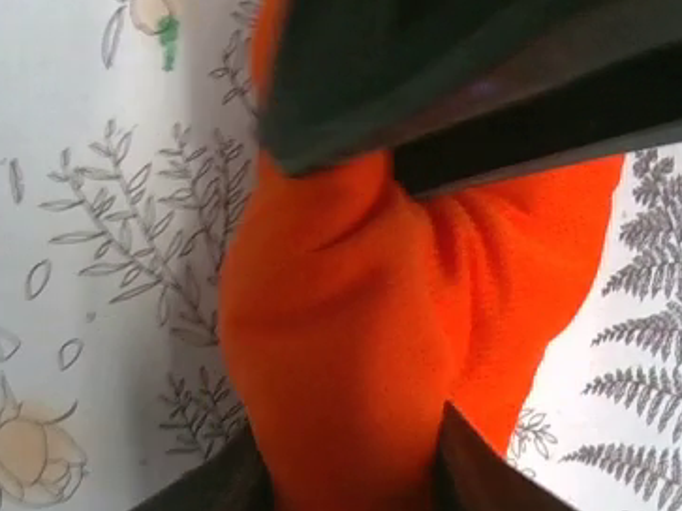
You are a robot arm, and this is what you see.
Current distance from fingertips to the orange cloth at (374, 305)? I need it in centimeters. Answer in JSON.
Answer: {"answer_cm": 4.3}
